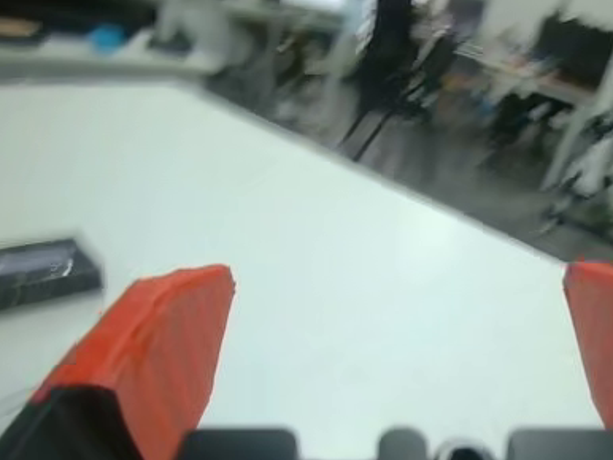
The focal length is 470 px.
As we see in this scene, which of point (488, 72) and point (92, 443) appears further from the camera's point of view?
point (488, 72)

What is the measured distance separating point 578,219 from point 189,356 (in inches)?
125.62

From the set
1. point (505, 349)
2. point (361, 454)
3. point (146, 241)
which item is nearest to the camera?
point (361, 454)

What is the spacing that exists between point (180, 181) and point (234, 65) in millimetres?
3205

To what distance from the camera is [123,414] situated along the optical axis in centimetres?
7.6

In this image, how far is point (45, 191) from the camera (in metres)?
0.526

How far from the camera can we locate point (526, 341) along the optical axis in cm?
39.5

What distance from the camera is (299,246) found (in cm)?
49.7

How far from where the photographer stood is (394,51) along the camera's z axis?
265.2cm

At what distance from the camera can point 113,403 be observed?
75mm

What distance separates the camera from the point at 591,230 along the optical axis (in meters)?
2.653

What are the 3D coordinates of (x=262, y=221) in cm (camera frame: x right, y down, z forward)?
(-4.5, -0.8, 53.7)

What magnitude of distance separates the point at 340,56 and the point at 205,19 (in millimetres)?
859

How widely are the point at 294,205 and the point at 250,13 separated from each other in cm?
271.1

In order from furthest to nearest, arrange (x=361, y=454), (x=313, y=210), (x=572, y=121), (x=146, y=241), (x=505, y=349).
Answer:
(x=572, y=121)
(x=313, y=210)
(x=146, y=241)
(x=505, y=349)
(x=361, y=454)

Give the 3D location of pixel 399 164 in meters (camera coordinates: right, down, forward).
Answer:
(0.597, -0.422, 3.111)

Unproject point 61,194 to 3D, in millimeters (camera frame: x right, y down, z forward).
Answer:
(-233, -30, 523)

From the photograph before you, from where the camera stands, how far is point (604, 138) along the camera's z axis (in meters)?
2.484

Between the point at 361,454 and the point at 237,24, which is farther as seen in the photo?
the point at 237,24

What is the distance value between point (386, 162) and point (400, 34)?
28.85 inches

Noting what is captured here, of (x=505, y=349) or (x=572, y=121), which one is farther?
(x=572, y=121)

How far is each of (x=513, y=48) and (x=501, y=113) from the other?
1.619 feet

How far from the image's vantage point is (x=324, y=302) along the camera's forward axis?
1.346 ft
